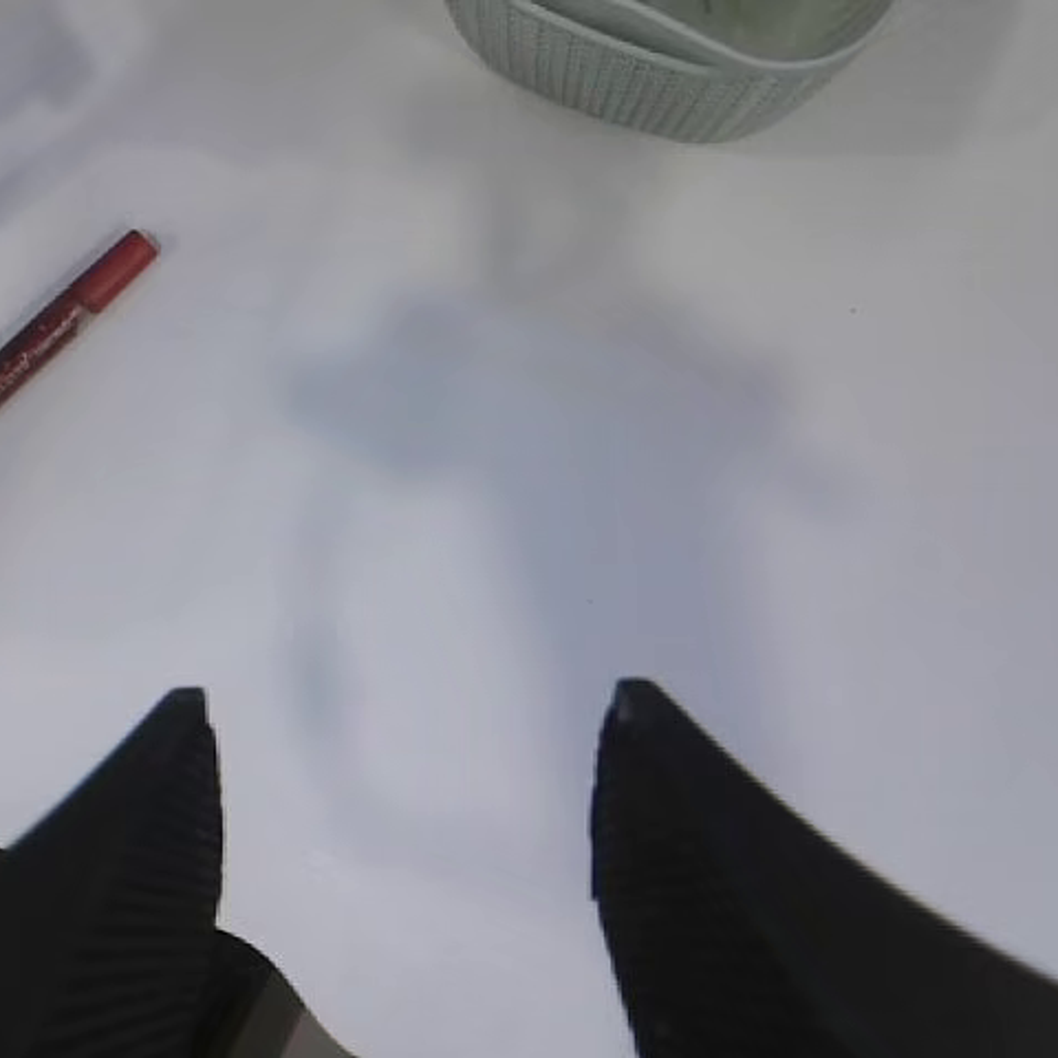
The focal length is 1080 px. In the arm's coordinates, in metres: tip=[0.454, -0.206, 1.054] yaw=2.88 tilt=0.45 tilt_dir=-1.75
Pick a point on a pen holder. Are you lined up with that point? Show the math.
Pen holder: at (644, 67)
Going straight down, the gripper lands at: (417, 574)
Offset right in the picture ≈ 0.071 m
Offset up in the picture ≈ 0.159 m
Picture right, in the arm's axes = (cos(yaw), sin(yaw)) = (cos(2.88), sin(2.88)) = (-0.966, 0.259)
Picture up, in the arm's axes = (-sin(yaw), cos(yaw)) = (-0.259, -0.966)
Move = offset right × picture right + offset up × picture up = 0.071 × (-0.966, 0.259) + 0.159 × (-0.259, -0.966) = (-0.110, -0.135) m
Goal = tip + move = (0.454, -0.206) + (-0.110, -0.135) = (0.344, -0.341) m
Length of the move = √((-0.110)² + (-0.135)²) = 0.174 m
Lined up (within 0.02 m)? 0.174 ≥ 0.02, so no
